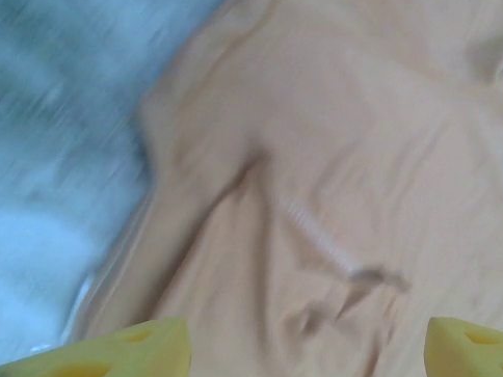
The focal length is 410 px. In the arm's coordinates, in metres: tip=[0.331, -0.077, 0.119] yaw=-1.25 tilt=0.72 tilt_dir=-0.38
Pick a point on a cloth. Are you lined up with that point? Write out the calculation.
Cloth: at (356, 187)
Where the gripper would land if lowered vertically: (193, 281)
Error right in the image ≈ 0.090 m
Error up in the image ≈ 0.047 m
Image right, in the arm's axes = (cos(yaw), sin(yaw)) = (cos(-1.25), sin(-1.25)) = (0.315, -0.949)
Image up, in the arm's axes = (-sin(yaw), cos(yaw)) = (0.949, 0.315)
Move = error right × image right + error up × image up = 0.090 × (0.315, -0.949) + 0.047 × (0.949, 0.315) = (0.073, -0.071) m
Goal = tip + move = (0.331, -0.077) + (0.073, -0.071) = (0.404, -0.148) m
Distance to move = √(0.073² + (-0.071)²) = 0.102 m
Lined up (within 0.02 m)? 0.102 ≥ 0.02, so no
